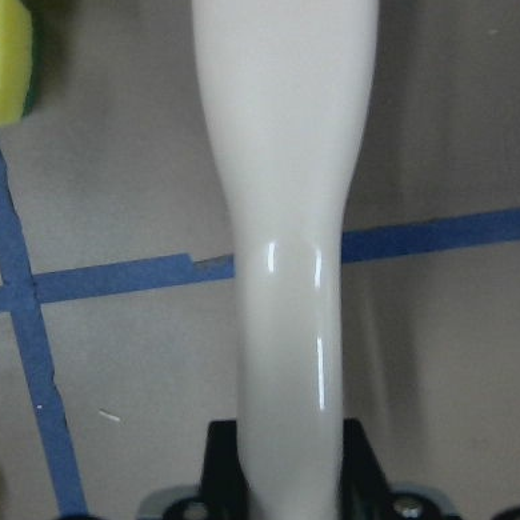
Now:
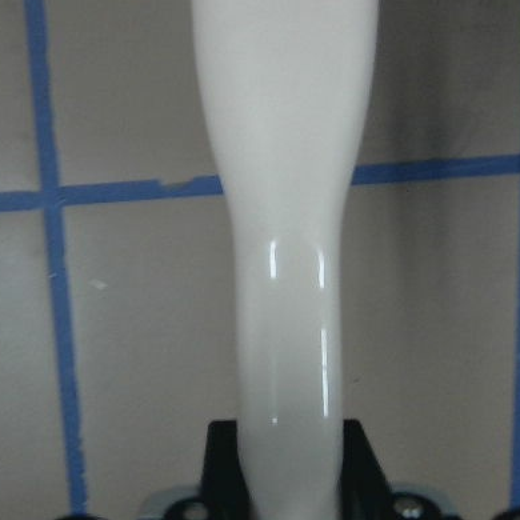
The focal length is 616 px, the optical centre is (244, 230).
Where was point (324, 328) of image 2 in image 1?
moved
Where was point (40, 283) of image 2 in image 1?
[18, 416]
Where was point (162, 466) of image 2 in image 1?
out of view
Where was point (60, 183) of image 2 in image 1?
[33, 271]
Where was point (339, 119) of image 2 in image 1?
moved
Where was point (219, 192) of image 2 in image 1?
hidden
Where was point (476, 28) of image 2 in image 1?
out of view
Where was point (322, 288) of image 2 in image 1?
moved
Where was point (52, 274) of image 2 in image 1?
[34, 402]
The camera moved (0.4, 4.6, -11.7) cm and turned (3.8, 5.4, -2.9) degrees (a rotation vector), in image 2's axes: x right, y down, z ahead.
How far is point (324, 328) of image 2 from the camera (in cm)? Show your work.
Match in image 1: it moved, so can't triangulate
Estimated depth ≈ 13.0 cm
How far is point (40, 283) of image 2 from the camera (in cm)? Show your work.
Match in image 1: (18, 416)
Lens distortion: small
With the camera's turn undone = (18, 416) rotated by (-3.8, -5.4, 2.9) degrees = (-68, 456)
Parallax in y = 456 - 283 = 173 px
Pixels from centre = 456 - 230 = 226 px
Depth = (focal length · move down - pixels from centre · move ahead) / parallax = (616 · 4.6 - 226 · (-11.7)) / 173 = (2833.6 - (-2644.2)) / 173 = 5477.8 / 173 = 31.7 cm
